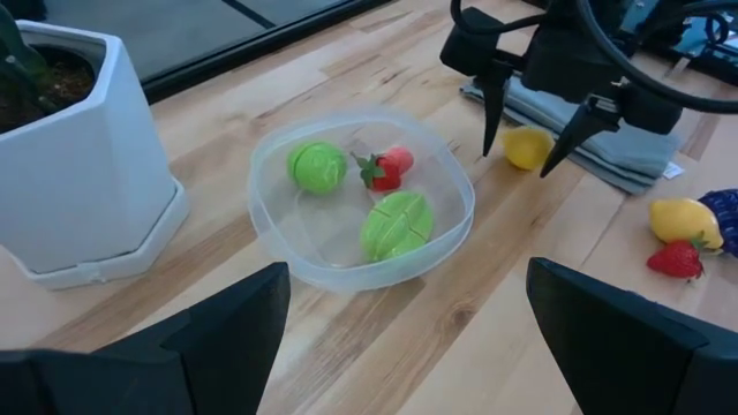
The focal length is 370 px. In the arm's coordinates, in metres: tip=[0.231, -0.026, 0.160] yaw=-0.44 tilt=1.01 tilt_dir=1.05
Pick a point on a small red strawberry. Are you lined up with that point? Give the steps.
Small red strawberry: pixel (390, 167)
Where the gripper would land if lowered straight down: (356, 401)
Offset right in the image ≈ 0.025 m
Offset up in the image ≈ 0.190 m
Image right, in the arm's axes = (cos(yaw), sin(yaw)) = (cos(-0.44), sin(-0.44)) = (0.905, -0.426)
Image up, in the arm's axes = (-sin(yaw), cos(yaw)) = (0.426, 0.905)
Move = offset right × image right + offset up × image up = 0.025 × (0.905, -0.426) + 0.190 × (0.426, 0.905) = (0.104, 0.161) m
Goal = tip + move = (0.231, -0.026) + (0.104, 0.161) = (0.335, 0.135) m
Distance to move = √(0.104² + 0.161²) = 0.192 m
Lined up (within 0.02 m)? 0.192 ≥ 0.02, so no
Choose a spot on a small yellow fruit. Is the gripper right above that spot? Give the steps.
Small yellow fruit: pixel (527, 146)
Where the gripper would land if lowered straight down: (356, 401)
Offset right in the image ≈ 0.164 m
Offset up in the image ≈ 0.229 m
Image right, in the arm's axes = (cos(yaw), sin(yaw)) = (cos(-0.44), sin(-0.44)) = (0.905, -0.426)
Image up, in the arm's axes = (-sin(yaw), cos(yaw)) = (0.426, 0.905)
Move = offset right × image right + offset up × image up = 0.164 × (0.905, -0.426) + 0.229 × (0.426, 0.905) = (0.246, 0.137) m
Goal = tip + move = (0.231, -0.026) + (0.246, 0.137) = (0.477, 0.111) m
Distance to move = √(0.246² + 0.137²) = 0.282 m
Lined up (within 0.02 m)? 0.282 ≥ 0.02, so no
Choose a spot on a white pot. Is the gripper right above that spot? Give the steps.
White pot: pixel (85, 161)
Where the gripper would land if lowered straight down: (356, 401)
Offset right in the image ≈ -0.170 m
Offset up in the image ≈ 0.103 m
Image right, in the arm's axes = (cos(yaw), sin(yaw)) = (cos(-0.44), sin(-0.44)) = (0.905, -0.426)
Image up, in the arm's axes = (-sin(yaw), cos(yaw)) = (0.426, 0.905)
Move = offset right × image right + offset up × image up = -0.170 × (0.905, -0.426) + 0.103 × (0.426, 0.905) = (-0.110, 0.166) m
Goal = tip + move = (0.231, -0.026) + (-0.110, 0.166) = (0.121, 0.140) m
Distance to move = √((-0.110)² + 0.166²) = 0.199 m
Lined up (within 0.02 m)? 0.199 ≥ 0.02, so no
